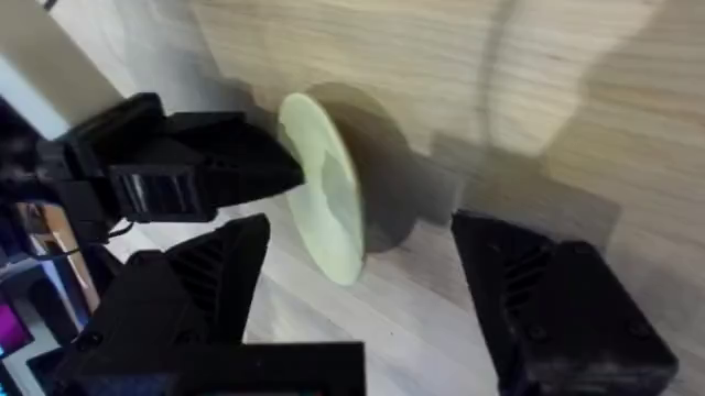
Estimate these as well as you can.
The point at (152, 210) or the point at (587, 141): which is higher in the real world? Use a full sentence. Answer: Of the point at (152, 210) and the point at (587, 141), the point at (152, 210) is higher.
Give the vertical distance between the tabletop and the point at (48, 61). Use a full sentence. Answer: The point at (48, 61) is 9.6 cm above the tabletop.
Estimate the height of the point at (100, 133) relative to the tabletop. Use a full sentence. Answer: The point at (100, 133) is 9.7 cm above the tabletop.
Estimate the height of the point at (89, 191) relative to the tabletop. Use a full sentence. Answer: The point at (89, 191) is 11.4 cm above the tabletop.
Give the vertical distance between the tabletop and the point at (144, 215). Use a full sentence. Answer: Measured up from the tabletop, the point at (144, 215) is at 9.6 cm.
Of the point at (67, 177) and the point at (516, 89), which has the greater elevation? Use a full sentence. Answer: Of the point at (67, 177) and the point at (516, 89), the point at (67, 177) is higher.
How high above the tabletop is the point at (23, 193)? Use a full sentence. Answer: The point at (23, 193) is 13.1 cm above the tabletop.
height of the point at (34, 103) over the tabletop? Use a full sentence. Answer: Relative to the tabletop, the height of the point at (34, 103) is 11.3 cm.
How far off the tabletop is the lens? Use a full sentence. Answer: The camera is 17.2 cm above the tabletop.
